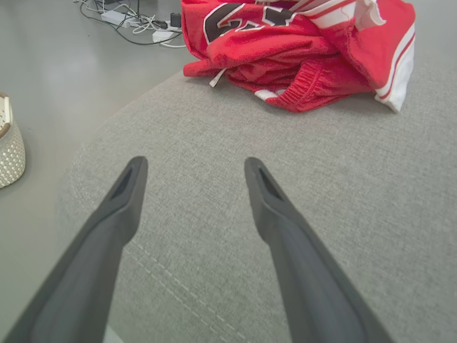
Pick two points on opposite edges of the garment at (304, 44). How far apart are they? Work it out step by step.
Real size ≈ 23.8 cm
Edge pixels: (182, 19), (411, 67)
Apparent size = √((411 − 182)² + (67 − 19)²) = 234 px
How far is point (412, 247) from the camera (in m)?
0.145
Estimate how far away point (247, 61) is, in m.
0.221
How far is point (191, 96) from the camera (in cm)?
26.5
